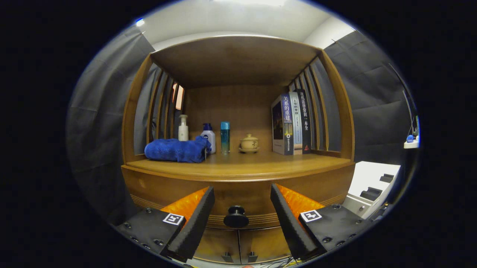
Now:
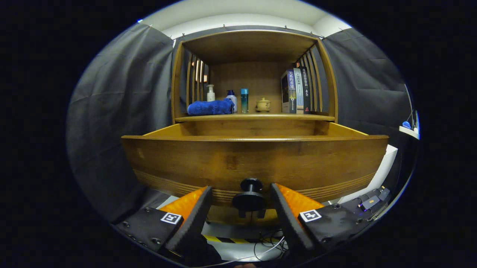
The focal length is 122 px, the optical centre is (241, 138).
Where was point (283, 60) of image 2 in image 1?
[273, 83]
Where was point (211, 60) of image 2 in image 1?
[187, 81]
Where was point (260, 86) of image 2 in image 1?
[246, 117]
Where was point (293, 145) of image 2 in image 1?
moved
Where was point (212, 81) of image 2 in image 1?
[187, 109]
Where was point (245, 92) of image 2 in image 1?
[226, 127]
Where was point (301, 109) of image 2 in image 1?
[299, 149]
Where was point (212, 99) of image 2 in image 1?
[184, 134]
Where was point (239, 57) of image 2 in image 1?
[220, 79]
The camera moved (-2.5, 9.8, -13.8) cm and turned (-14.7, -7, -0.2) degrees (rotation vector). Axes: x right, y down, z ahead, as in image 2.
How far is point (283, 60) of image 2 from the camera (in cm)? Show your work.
Same point in image 1: (273, 83)
Lens distortion: too large to triangulate
Depth ≈ 57.0 cm
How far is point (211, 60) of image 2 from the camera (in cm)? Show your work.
Same point in image 1: (187, 81)
Lens distortion: too large to triangulate
Depth ≈ 56.3 cm
